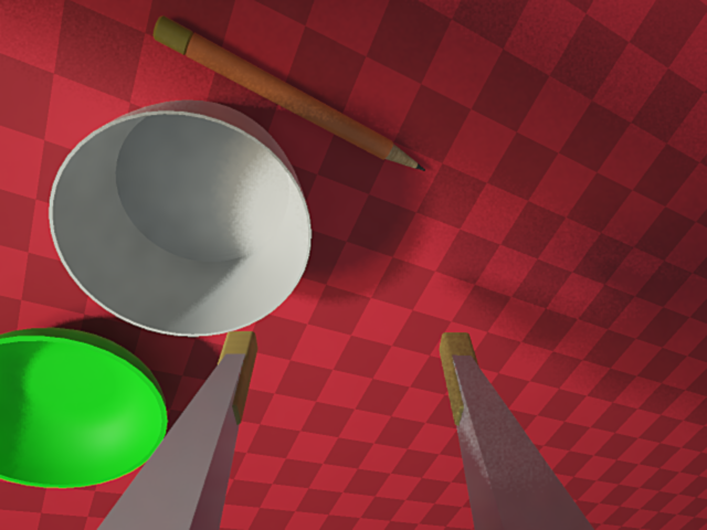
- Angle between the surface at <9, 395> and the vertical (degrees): 62
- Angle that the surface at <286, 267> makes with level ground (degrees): 86
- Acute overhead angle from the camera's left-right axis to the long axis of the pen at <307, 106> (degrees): 29
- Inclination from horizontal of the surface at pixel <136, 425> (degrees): 45
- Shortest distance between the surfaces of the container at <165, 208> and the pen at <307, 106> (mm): 11
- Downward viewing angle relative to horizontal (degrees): 59
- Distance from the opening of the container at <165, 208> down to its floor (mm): 59
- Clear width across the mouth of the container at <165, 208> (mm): 98
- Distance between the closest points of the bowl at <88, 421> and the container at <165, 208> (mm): 46
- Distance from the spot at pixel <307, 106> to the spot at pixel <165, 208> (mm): 92
